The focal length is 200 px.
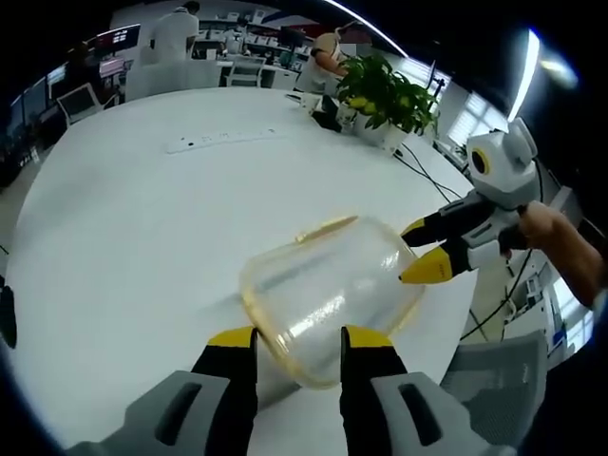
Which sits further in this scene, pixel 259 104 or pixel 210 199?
pixel 259 104

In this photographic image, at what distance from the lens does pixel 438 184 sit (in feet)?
2.116

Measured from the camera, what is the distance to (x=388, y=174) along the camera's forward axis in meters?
0.502

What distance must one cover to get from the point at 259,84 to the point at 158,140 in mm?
2898

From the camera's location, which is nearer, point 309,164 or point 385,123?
point 309,164

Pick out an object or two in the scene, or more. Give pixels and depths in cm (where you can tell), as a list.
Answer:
- potted plant (390, 96): 46.6 cm
- yellow latch strip (328, 226)
- clear plastic food container (328, 294)
- white power strip (223, 140): 37.1 cm
- white round table (133, 247): 17.6 cm
- grey chair (493, 370)

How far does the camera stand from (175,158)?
0.294 meters

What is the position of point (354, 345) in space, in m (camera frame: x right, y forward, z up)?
(0.026, 0.085, -0.054)

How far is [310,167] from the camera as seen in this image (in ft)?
1.267

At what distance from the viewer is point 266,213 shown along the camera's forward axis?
0.273 metres

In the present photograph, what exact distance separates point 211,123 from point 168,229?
0.344 metres

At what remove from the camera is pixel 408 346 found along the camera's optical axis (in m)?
0.203

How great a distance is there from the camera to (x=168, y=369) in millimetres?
120

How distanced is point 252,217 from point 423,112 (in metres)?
0.616

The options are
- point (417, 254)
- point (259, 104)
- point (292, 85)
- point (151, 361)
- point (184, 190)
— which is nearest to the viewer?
point (151, 361)

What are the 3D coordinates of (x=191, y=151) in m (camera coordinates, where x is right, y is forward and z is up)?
(-0.207, 0.318, 0.158)

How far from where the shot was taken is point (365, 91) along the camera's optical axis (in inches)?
19.36

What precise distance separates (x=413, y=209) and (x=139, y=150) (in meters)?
0.622
